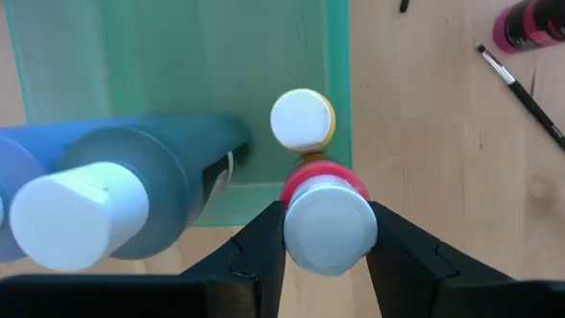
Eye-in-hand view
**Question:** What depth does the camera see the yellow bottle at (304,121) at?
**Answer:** Roughly 13.6 cm.

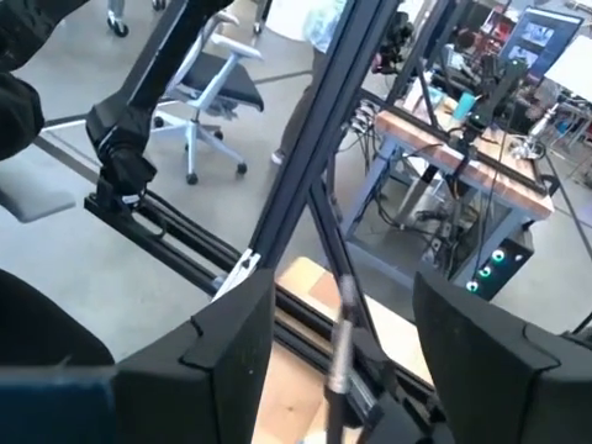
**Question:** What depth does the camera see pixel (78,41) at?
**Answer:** Roughly 321.7 cm.

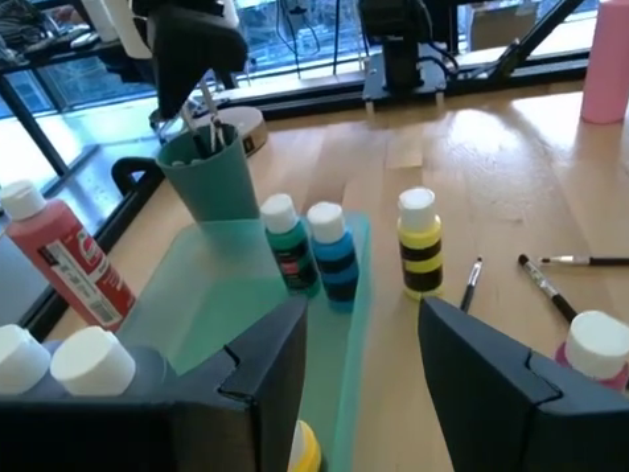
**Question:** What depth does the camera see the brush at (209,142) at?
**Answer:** Roughly 44.8 cm.

